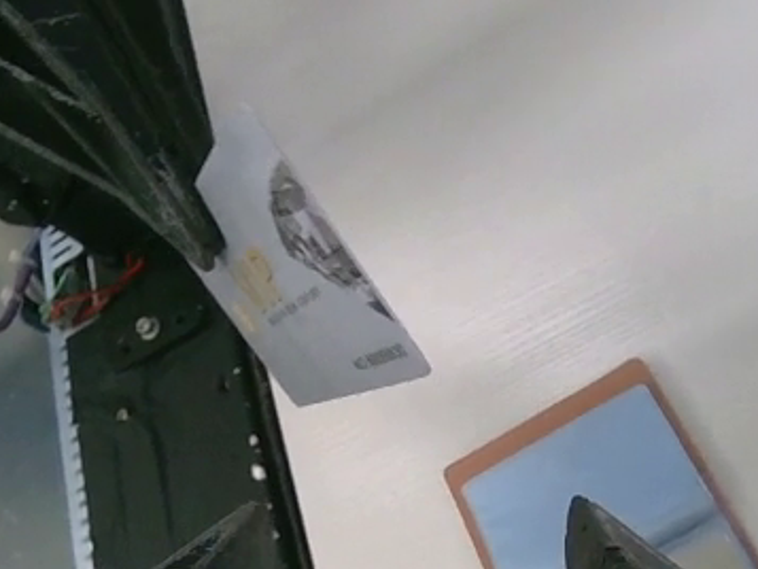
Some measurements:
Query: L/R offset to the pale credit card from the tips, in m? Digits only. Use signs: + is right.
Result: -0.027
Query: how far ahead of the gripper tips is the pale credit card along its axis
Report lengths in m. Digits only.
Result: 0.047
